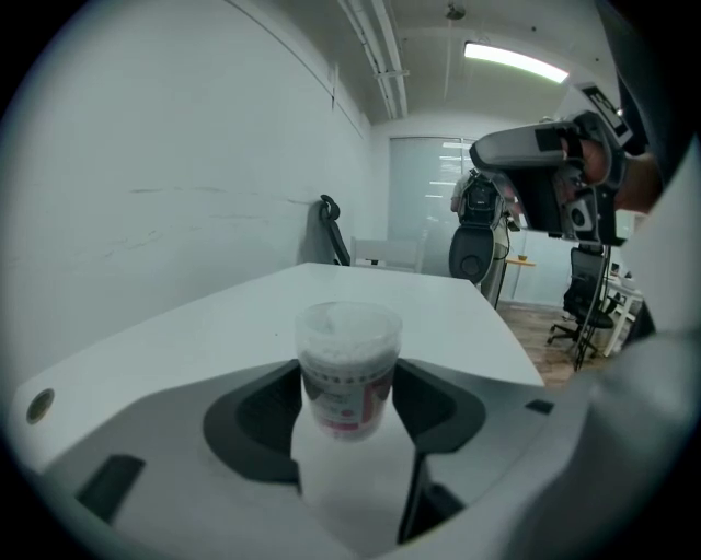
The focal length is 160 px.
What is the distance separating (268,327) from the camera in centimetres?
23.2

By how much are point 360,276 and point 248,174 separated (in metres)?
0.67

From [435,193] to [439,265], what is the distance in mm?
1084

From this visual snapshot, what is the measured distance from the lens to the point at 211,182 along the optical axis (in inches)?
17.78

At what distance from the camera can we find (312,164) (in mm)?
988

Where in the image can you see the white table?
(164, 340)

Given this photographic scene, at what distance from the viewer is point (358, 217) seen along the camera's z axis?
6.345ft

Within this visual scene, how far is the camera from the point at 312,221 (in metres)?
1.10

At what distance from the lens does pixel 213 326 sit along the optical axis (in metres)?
0.22

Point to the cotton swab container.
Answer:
(348, 345)

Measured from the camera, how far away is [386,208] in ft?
7.81

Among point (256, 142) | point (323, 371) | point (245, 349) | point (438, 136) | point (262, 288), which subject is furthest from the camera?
point (438, 136)

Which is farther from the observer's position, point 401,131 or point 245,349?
point 401,131

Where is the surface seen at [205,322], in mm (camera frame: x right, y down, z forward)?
(-250, 73, 229)

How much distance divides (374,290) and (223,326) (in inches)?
12.02

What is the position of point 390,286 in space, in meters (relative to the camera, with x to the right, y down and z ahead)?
(0.102, 0.014, 0.404)

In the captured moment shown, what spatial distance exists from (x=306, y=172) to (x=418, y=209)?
1.87 m

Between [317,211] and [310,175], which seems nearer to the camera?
[310,175]

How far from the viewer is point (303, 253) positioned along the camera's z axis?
106.2 centimetres
